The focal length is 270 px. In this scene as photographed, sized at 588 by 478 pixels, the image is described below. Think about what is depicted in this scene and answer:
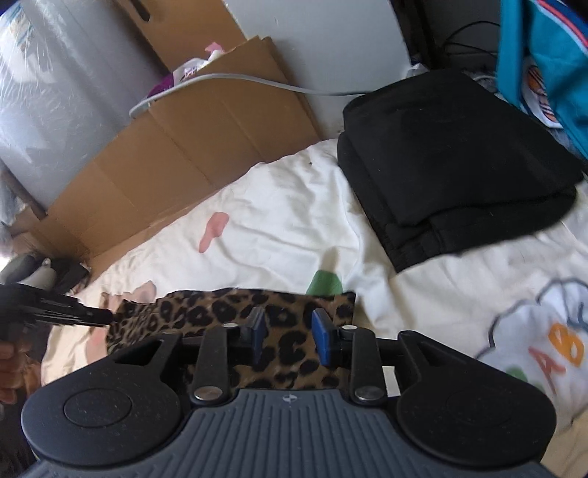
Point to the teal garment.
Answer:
[551, 62]

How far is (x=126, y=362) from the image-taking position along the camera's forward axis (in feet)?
0.217

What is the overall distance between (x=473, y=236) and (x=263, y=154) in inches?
15.00

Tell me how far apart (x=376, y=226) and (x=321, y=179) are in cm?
12.3

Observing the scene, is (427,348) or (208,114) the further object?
(208,114)

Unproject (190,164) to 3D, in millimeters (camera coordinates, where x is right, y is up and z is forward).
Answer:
(-194, 164, 489)

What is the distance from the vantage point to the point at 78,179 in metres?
0.504

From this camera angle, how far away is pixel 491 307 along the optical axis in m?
0.177

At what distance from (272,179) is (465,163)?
26.7 cm

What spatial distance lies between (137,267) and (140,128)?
0.269m

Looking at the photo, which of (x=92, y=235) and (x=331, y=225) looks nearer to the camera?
(x=331, y=225)

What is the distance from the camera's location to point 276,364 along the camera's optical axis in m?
0.213

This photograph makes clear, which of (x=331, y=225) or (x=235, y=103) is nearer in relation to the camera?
(x=331, y=225)

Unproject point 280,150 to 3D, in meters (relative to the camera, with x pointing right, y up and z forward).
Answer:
(-0.018, 0.176, 0.471)

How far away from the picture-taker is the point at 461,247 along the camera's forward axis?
8.17 inches

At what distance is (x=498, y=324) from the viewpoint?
15.5 centimetres

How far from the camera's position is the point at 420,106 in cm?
30.5

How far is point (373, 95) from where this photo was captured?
14.77 inches
